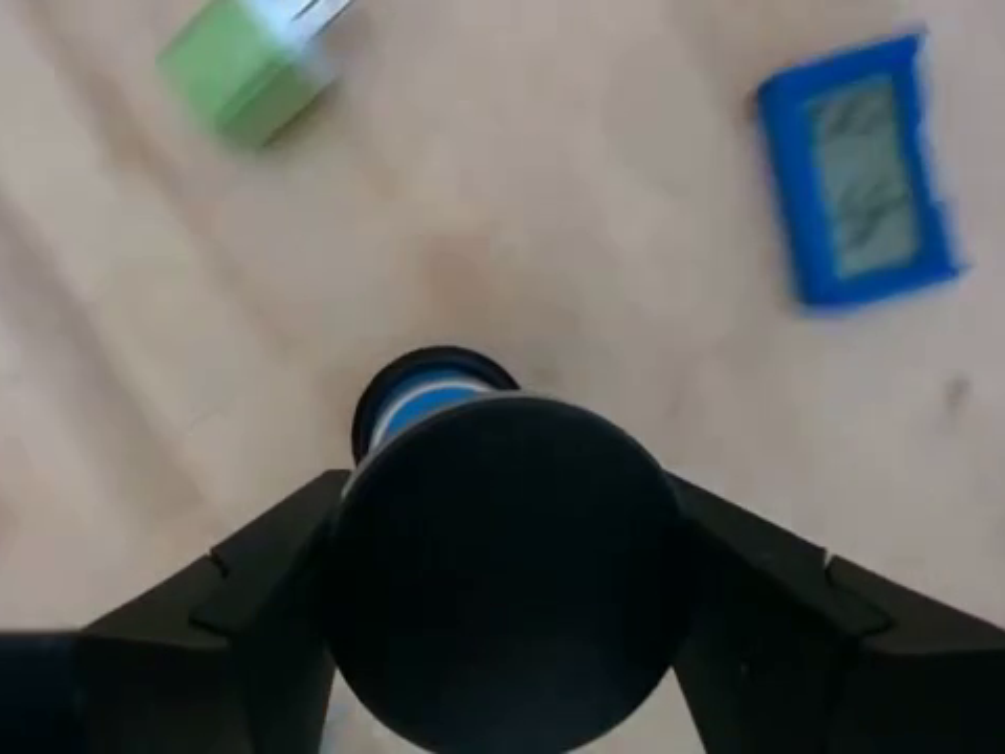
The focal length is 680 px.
Would carrying the green plug to the black top cap located at (503, 606) move it farther from the camera or closer to the camera? Answer: Closer
Moving the blue clock horizontally to reach the green plug: right or left? Answer: Left
which way does the black top cap located at (503, 606) need to move to get to the blue clock? left or right? Answer: Right
Looking at the black top cap located at (503, 606), would the blue clock have to come closer to the camera or go farther from it to end up there? Answer: Closer
